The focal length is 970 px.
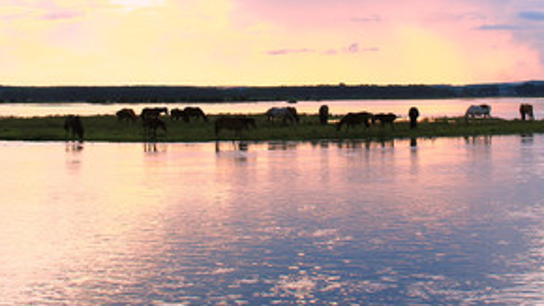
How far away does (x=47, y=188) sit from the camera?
3514cm

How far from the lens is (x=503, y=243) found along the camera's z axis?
892 inches

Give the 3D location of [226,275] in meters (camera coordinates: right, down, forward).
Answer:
(-0.89, 2.35, 18.95)

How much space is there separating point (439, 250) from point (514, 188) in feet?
44.5

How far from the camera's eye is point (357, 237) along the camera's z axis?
2352 cm

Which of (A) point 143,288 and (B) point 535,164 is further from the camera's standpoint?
(B) point 535,164

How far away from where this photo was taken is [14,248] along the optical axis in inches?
887

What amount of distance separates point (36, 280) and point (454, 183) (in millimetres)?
20789

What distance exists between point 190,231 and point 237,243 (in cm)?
220

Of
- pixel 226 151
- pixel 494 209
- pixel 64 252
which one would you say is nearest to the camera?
pixel 64 252

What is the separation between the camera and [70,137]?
67.6 m

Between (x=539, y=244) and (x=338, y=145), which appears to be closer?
(x=539, y=244)

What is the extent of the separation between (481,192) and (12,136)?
4489 cm

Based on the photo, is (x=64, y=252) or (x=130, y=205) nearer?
(x=64, y=252)

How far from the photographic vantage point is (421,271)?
19.2 m

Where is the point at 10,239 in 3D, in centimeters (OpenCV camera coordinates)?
(-643, 211, 2388)

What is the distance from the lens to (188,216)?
27.3 meters

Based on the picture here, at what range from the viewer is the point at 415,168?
43.1 m

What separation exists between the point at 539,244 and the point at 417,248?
2971 mm

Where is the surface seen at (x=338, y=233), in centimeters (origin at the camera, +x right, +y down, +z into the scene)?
(164, 198, 2414)

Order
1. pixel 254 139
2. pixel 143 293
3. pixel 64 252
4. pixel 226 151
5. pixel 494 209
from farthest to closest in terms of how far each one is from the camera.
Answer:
pixel 254 139 → pixel 226 151 → pixel 494 209 → pixel 64 252 → pixel 143 293

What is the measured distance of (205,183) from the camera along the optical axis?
36.7 metres

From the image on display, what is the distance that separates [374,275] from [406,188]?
51.0 feet
